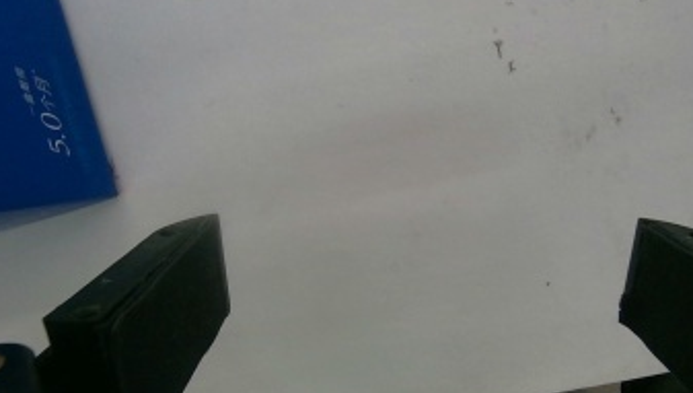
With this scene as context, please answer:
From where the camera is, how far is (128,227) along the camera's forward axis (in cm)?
21.7

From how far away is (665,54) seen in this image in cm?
18.4

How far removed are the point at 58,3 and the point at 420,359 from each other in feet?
0.752

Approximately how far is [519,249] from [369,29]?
0.120 metres

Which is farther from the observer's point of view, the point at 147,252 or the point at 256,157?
the point at 256,157

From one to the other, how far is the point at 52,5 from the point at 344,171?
0.473ft

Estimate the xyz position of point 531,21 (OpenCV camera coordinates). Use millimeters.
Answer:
(80, -76, 189)

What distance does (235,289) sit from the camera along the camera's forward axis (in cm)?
21.5

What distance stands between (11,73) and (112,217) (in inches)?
2.88

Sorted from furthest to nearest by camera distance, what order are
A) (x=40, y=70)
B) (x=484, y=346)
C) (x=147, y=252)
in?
(x=484, y=346), (x=40, y=70), (x=147, y=252)

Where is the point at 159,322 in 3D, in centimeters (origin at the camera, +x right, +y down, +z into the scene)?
(-3.0, 2.0, 7.4)

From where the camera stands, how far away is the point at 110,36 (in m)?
0.209

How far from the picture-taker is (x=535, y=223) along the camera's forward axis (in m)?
0.197

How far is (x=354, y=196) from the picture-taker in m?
0.204

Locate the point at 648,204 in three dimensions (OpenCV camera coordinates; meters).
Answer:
(0.136, 0.004, 0.191)

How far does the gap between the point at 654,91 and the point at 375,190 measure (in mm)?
131

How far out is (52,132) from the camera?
182mm

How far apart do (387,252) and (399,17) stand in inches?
4.11

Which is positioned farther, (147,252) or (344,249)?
(344,249)

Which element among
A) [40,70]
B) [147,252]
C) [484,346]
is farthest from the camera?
[484,346]

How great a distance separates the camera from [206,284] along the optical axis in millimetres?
92

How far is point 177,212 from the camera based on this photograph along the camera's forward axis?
214 mm

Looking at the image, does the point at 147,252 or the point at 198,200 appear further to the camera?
the point at 198,200
